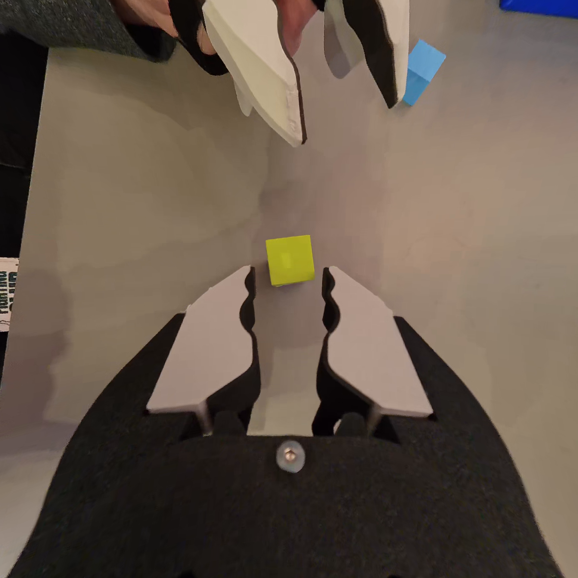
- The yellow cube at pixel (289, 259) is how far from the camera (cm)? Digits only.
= 13.5
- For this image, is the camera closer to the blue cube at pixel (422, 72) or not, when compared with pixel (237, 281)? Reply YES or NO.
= NO
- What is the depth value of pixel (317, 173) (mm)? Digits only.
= 212
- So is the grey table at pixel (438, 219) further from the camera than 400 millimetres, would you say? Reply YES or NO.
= NO
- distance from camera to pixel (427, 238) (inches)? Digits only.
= 8.4
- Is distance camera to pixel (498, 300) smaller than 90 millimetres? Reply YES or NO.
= NO
